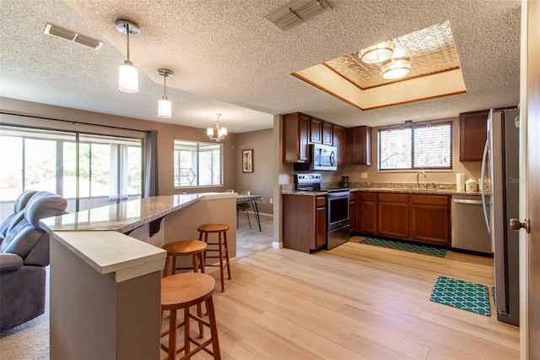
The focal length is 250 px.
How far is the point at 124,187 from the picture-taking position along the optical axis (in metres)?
5.28

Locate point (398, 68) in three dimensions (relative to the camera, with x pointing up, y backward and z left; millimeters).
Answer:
(1227, -2752, -1423)

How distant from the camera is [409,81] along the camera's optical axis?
3.38 meters

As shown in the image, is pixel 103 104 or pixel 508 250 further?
pixel 103 104

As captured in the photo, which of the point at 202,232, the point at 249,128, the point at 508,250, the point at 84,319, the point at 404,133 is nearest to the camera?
the point at 84,319

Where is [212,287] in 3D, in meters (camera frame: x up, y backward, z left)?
(-0.56, -1.30, 0.30)

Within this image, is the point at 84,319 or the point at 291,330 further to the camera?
the point at 291,330

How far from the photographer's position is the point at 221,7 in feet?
4.71

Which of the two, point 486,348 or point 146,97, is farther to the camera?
point 146,97

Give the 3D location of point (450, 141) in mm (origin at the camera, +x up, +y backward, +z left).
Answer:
(664, -4305, -3130)

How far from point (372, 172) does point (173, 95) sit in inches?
158

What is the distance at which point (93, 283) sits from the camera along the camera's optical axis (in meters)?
0.92

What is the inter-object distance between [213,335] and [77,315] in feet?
2.20

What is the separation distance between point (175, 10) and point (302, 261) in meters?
3.00

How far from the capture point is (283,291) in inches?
99.0

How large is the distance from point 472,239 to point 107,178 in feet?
21.2

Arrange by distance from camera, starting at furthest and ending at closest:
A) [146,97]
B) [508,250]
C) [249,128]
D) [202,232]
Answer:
1. [249,128]
2. [146,97]
3. [202,232]
4. [508,250]

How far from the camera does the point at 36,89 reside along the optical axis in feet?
11.4

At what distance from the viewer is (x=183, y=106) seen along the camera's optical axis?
14.5 ft

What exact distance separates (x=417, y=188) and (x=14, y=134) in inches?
272

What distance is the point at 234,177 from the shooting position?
7.64m

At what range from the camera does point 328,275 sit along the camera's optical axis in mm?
2902

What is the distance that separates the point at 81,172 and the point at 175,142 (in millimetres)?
2085
